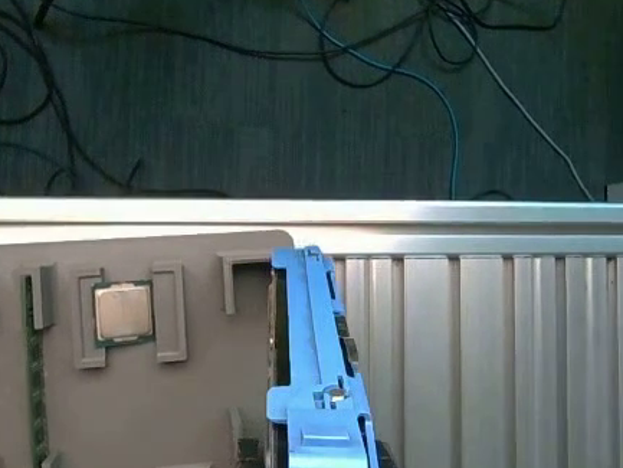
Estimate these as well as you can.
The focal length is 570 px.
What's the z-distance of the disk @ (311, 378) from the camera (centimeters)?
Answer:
approximately 13.7 centimetres
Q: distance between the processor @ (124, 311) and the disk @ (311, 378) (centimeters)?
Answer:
approximately 22.5 centimetres
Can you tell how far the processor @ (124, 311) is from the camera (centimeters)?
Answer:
approximately 33.3 centimetres
